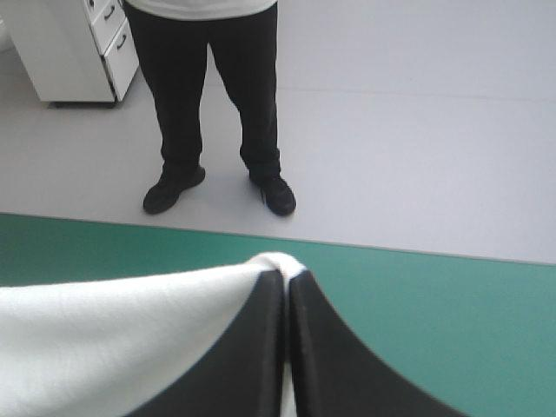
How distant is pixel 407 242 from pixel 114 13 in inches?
66.06

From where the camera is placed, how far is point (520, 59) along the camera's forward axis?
2.227 metres

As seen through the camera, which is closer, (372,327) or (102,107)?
(372,327)

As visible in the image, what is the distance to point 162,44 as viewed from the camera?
1.129 m

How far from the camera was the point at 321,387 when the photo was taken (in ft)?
0.218

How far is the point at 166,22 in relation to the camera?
1088 mm

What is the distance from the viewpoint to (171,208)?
1.541 metres

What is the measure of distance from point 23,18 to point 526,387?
207.7 cm

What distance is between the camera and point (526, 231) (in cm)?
141.6

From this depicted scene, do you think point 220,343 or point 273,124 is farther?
point 273,124

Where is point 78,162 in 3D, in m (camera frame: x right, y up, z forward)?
(-0.804, 0.108, 1.752)

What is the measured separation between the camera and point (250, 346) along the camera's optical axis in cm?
8.1

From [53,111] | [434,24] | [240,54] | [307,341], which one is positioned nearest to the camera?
[307,341]

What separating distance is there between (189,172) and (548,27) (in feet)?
7.477

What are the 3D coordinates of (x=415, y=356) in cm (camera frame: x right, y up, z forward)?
(15.9, -19.3, 49.7)

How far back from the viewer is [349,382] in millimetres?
68

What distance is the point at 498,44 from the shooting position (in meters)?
2.343

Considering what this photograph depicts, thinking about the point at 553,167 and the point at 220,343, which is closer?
the point at 220,343

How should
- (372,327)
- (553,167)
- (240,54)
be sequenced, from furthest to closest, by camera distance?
(553,167) → (240,54) → (372,327)

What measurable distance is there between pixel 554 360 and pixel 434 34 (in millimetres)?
2297

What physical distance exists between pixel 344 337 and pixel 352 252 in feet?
1.733

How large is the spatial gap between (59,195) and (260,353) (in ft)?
5.712

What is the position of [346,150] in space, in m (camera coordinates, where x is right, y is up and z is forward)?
(0.277, 0.152, 1.724)
